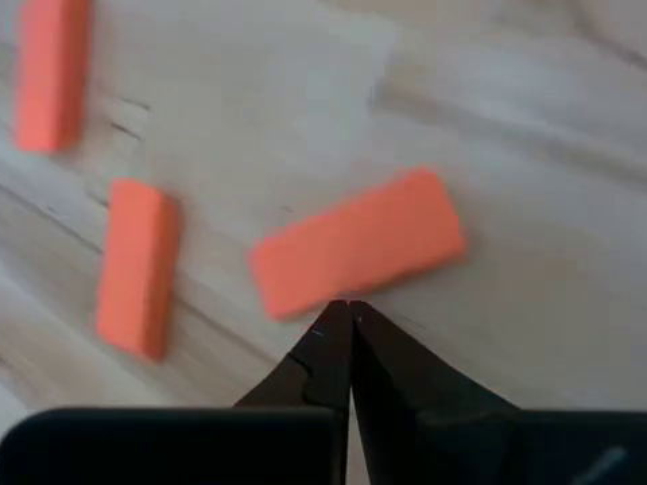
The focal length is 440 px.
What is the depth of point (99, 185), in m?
0.154
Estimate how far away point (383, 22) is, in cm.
11.0
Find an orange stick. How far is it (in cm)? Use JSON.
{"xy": [383, 236], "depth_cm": 10.8}
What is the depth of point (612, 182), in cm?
9.2
